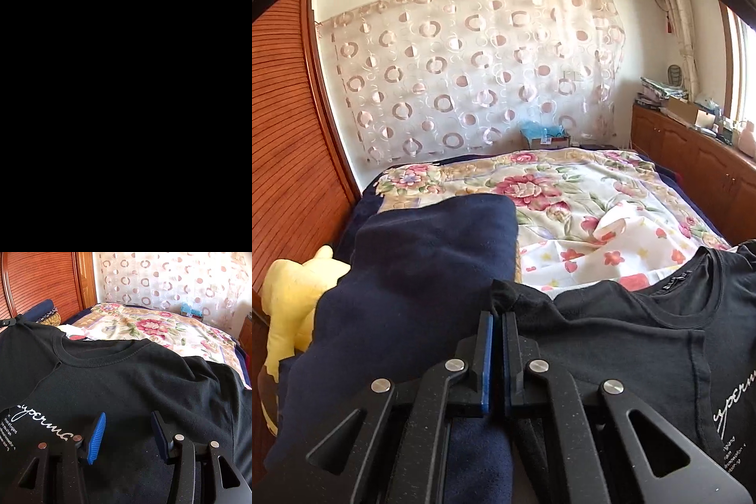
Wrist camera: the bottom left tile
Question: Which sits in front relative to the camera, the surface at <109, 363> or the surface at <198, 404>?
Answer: surface at <198, 404>

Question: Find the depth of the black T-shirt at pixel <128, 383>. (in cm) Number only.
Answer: 14.2

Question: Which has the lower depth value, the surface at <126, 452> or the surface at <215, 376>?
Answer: surface at <126, 452>

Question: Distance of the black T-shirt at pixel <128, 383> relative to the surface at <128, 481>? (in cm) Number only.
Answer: 10.3

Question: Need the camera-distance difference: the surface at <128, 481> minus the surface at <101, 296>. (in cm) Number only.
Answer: -172.4

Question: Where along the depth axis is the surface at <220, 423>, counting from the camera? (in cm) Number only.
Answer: 10.3

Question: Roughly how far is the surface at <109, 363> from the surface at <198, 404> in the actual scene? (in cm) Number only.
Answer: 12.2

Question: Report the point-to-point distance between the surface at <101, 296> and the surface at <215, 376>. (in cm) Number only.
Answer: 226.2

